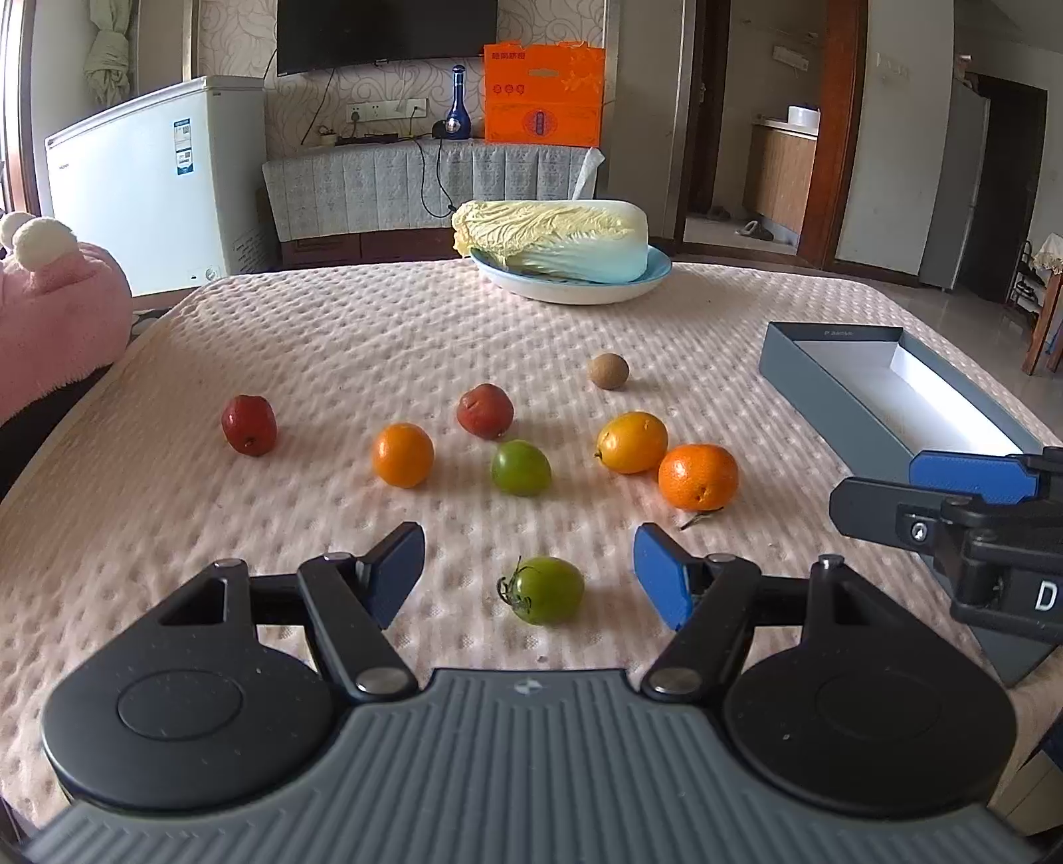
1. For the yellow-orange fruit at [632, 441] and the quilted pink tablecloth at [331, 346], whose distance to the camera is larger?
the quilted pink tablecloth
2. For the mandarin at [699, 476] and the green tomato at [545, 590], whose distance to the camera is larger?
the mandarin
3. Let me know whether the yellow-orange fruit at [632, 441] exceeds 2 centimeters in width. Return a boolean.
true
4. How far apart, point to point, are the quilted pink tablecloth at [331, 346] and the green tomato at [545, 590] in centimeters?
27.8 centimeters
